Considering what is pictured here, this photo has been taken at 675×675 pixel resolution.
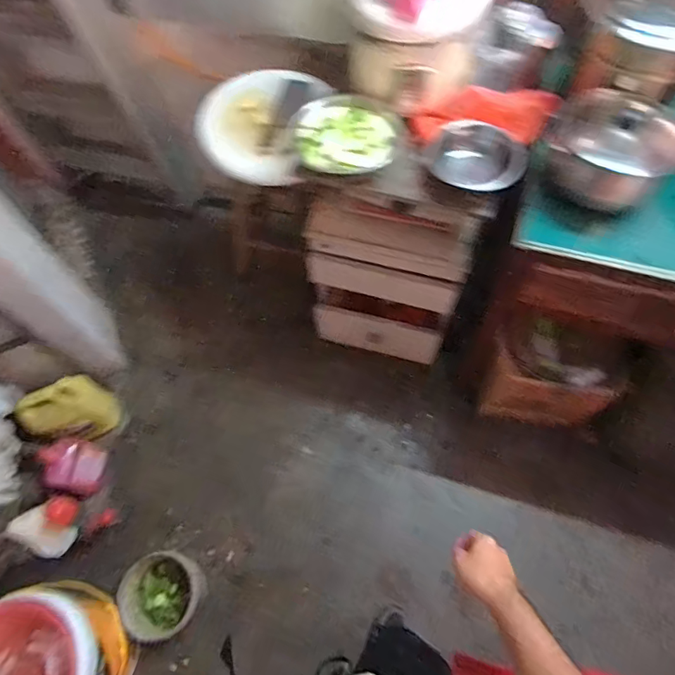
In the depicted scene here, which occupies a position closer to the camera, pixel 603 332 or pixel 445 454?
pixel 603 332

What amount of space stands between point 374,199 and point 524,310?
2.009 feet

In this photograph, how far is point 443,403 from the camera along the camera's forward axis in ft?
5.094

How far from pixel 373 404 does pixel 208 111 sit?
104.7cm

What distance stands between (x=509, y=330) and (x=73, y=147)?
1.774 metres

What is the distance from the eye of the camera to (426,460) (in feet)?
5.161

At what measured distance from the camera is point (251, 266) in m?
1.757

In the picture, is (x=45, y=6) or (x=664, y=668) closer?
(x=664, y=668)

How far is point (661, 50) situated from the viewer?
0.923 meters

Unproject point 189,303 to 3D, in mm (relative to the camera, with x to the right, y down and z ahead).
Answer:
(-589, -134, 1830)

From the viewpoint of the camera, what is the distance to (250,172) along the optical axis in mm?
1250

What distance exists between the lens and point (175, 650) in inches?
52.86

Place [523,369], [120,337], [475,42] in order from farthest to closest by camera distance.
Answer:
1. [120,337]
2. [523,369]
3. [475,42]

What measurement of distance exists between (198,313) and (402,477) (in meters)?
0.989

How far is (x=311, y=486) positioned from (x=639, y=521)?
39.62 inches

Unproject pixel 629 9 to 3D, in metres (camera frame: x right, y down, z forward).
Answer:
(0.586, -0.657, 0.924)

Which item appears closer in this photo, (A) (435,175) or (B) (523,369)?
(A) (435,175)

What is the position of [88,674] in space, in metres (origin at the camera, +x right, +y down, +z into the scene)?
(-0.566, 0.766, 1.050)

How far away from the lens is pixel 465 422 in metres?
1.520

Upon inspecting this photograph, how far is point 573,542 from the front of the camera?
1448mm

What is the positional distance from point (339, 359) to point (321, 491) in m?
0.453

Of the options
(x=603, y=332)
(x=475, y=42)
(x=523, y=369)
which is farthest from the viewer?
(x=523, y=369)

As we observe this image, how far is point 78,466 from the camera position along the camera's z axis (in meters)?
1.385
